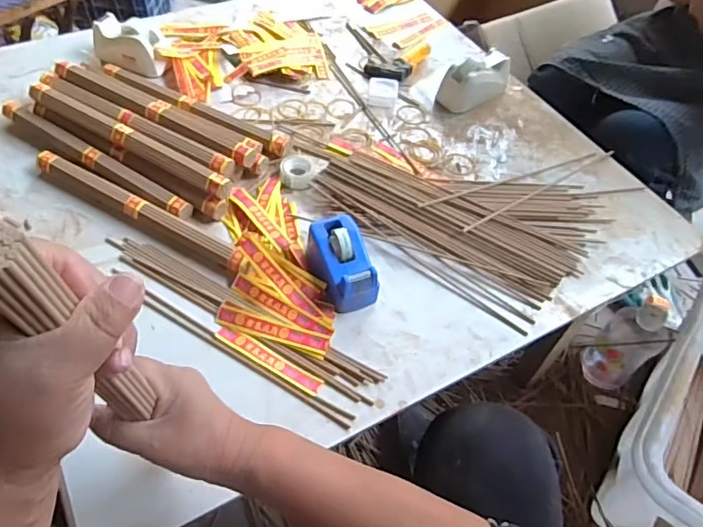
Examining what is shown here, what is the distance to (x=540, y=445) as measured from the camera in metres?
0.498

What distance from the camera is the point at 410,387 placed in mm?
527

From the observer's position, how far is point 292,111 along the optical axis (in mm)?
767

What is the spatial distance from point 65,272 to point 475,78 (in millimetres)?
698

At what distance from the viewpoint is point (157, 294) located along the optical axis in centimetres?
55.5

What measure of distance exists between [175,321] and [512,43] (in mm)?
818

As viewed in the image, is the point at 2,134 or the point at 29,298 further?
the point at 2,134

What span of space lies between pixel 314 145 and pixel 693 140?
0.551 m

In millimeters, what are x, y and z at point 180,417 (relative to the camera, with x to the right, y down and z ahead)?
(-110, 99, 325)

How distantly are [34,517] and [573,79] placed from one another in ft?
2.909

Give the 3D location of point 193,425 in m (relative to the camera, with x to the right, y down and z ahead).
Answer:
(-0.102, 0.105, 0.329)

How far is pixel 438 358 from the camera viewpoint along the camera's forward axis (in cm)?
54.8

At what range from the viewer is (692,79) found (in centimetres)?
76.6

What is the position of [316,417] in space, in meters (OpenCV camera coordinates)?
(-0.035, 0.149, 0.497)

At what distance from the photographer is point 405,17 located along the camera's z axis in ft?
3.103

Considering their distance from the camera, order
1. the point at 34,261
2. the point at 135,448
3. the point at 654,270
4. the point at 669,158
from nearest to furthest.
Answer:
the point at 34,261
the point at 135,448
the point at 654,270
the point at 669,158

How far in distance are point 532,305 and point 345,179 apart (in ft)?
0.891

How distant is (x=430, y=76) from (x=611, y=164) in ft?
1.015

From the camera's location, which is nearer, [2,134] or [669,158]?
[2,134]

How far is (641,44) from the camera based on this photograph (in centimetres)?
90.5

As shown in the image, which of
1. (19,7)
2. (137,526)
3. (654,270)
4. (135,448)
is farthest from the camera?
(19,7)

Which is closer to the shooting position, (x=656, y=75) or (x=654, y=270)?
(x=654, y=270)

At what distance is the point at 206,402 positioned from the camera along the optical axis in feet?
1.125
